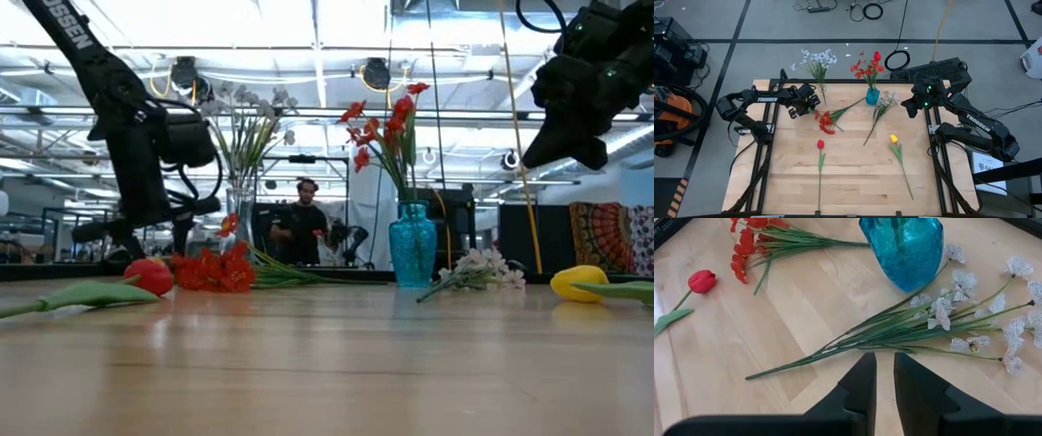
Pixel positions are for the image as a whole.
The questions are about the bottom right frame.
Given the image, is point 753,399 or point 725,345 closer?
point 753,399

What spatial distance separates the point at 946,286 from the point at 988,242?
78mm

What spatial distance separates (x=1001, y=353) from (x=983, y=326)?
0.036 metres

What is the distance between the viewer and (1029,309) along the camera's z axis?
23.2cm

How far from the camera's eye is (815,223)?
1.401 feet

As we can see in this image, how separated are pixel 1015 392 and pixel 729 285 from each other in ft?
1.482

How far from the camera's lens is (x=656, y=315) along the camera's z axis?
0.501m

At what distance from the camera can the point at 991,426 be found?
4.0cm

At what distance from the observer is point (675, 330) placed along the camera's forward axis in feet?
1.501

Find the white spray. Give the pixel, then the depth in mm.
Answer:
(952, 318), 237 mm

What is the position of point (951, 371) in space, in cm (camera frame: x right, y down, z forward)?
(10.7, 4.6, 24.9)

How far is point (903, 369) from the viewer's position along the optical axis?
8.7 centimetres

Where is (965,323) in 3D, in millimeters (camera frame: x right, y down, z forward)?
(114, -4, 233)

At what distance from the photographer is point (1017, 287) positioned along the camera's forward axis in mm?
253

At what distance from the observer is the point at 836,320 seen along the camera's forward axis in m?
0.330

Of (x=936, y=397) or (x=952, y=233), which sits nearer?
(x=936, y=397)

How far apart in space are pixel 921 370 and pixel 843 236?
0.343 m
